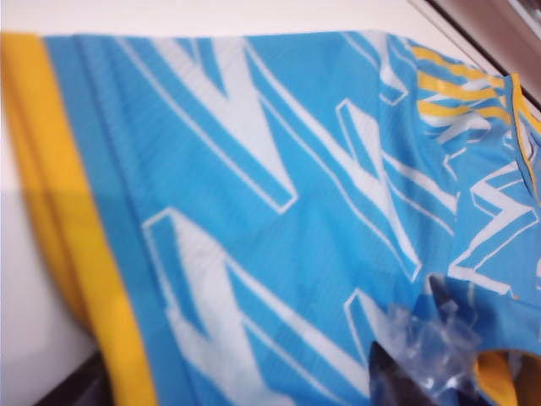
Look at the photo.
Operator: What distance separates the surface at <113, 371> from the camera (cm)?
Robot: I'd say 10.4 centimetres.
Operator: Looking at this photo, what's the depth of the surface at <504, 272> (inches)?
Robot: Estimated at 10.4 inches.
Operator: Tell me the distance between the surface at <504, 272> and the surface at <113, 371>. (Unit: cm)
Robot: About 25.5 centimetres.
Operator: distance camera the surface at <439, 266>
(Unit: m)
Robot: Around 0.209 metres.
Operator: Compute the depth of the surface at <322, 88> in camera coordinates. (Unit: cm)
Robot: 19.1 centimetres.
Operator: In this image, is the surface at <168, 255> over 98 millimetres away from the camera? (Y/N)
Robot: Y
